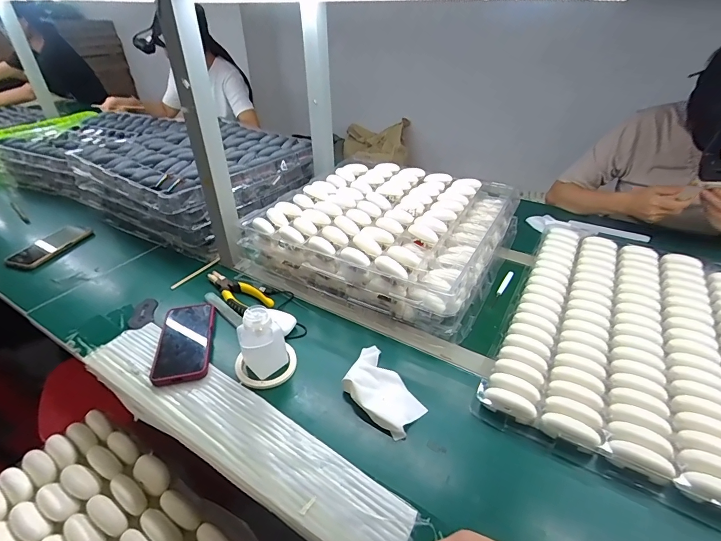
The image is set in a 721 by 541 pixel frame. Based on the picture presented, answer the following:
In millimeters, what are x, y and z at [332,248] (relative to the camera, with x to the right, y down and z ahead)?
(-50, -39, 662)

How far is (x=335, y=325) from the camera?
0.677 meters

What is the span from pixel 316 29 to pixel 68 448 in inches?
34.36

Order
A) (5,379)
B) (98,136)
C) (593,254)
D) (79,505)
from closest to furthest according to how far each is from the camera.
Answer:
(79,505), (593,254), (5,379), (98,136)

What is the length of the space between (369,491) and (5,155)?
1.325 m

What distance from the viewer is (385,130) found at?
188.8 cm

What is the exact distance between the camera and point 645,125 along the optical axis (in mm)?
840

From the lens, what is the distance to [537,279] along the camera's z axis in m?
0.723

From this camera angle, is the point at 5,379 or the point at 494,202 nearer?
the point at 494,202

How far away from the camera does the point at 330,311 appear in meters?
0.698

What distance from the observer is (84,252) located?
86.1 cm

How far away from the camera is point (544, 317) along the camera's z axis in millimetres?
644

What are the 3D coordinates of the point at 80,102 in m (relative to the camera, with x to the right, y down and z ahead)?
(-1.488, -0.892, 2.007)

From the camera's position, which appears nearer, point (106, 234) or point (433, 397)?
point (433, 397)

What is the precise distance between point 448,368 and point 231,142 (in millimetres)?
822

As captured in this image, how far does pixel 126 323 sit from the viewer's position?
66.4 cm

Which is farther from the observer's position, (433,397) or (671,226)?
(671,226)

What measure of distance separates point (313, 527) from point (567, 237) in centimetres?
76.0

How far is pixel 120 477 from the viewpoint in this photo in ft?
1.803

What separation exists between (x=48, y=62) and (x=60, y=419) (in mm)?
1895

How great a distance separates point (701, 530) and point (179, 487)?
65.3 cm

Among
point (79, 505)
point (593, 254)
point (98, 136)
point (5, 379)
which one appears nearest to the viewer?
point (79, 505)

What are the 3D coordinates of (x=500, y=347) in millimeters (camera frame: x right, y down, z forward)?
(217, 119, 583)
